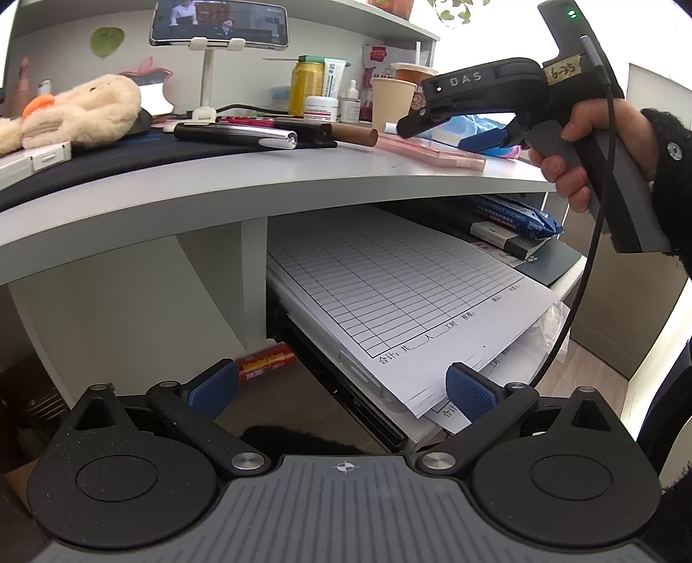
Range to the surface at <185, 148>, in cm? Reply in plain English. It's roughly 18.0 cm from the lens.
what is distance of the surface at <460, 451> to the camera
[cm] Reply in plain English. Roughly 6.3 cm from the viewpoint.
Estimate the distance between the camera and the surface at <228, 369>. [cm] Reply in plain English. Maybe 12.4 cm.
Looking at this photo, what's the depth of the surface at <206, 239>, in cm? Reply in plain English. It's roughly 22.4 cm from the lens.
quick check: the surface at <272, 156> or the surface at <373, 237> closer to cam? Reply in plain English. Pretty sure it's the surface at <272, 156>.
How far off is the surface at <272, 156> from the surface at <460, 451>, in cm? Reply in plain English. My estimate is 18.4 cm.
